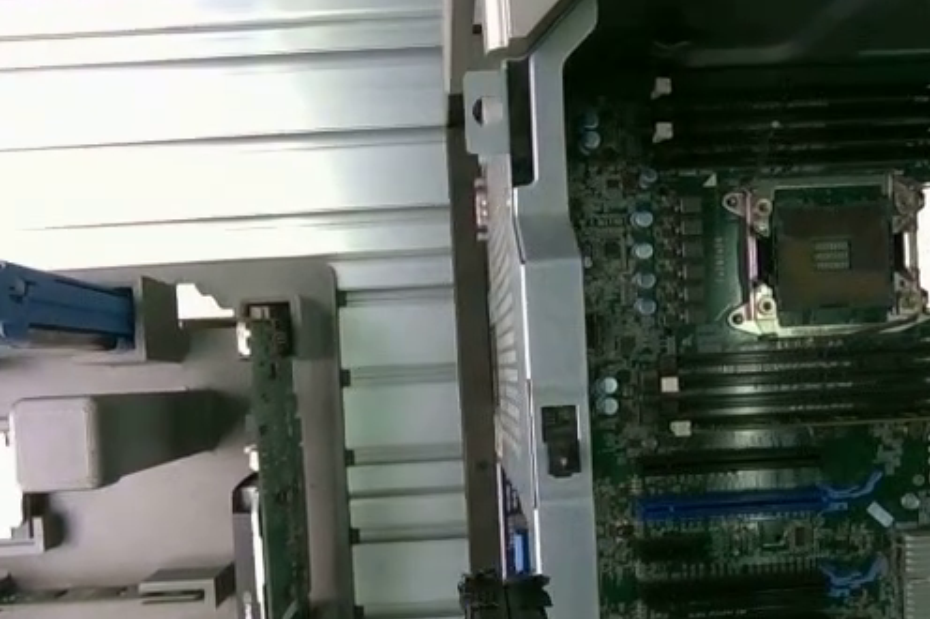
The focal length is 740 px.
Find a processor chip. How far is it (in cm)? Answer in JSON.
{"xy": [833, 252], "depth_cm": 35.1}
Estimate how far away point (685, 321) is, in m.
0.347
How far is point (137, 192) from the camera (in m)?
0.367
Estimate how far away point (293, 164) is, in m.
0.366
